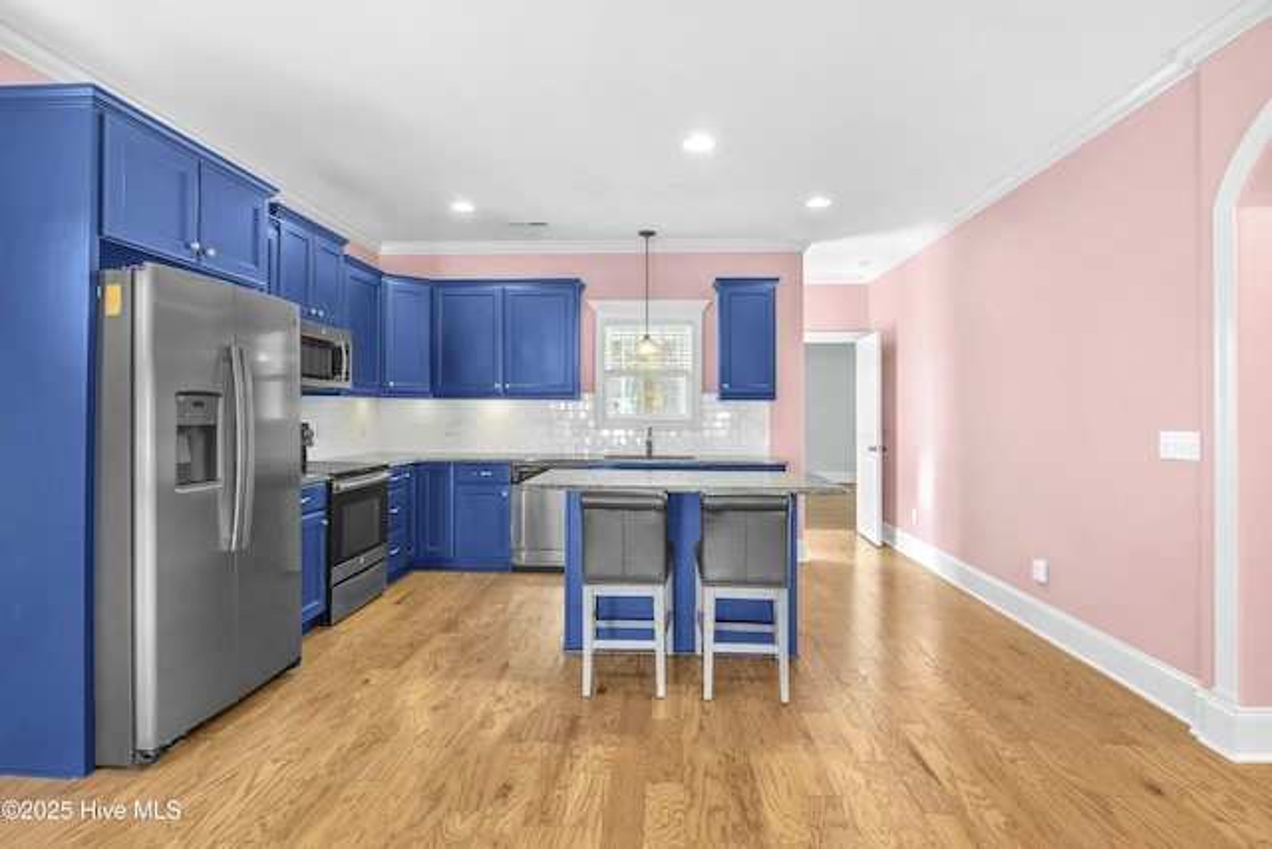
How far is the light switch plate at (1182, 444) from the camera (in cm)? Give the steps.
Opposite edges: (1158, 446), (1201, 446)
True size ≈ 19.1 cm
Size in pixels = 1201 − 1158 = 43 px
Focal length ≈ 660 px
Depth = focal length × true size / size in pixels = 660 × 19.1 / 43 = 293.2 cm
